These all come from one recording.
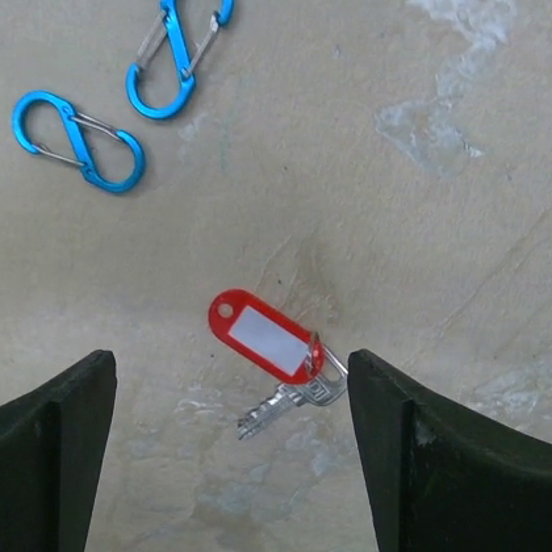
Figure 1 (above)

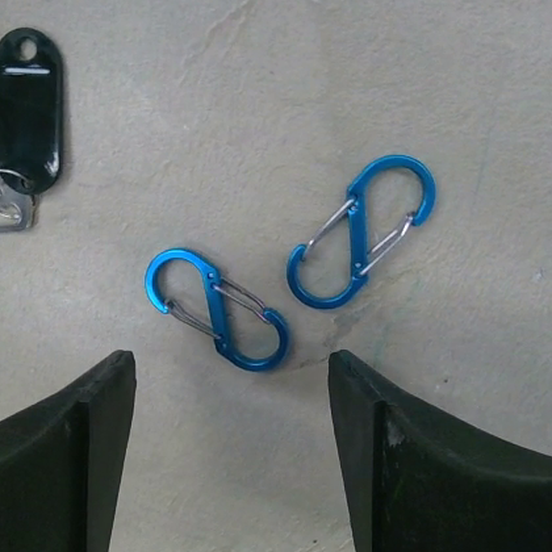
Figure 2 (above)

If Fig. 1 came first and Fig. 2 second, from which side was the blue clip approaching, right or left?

left

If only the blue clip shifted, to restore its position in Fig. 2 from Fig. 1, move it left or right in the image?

right

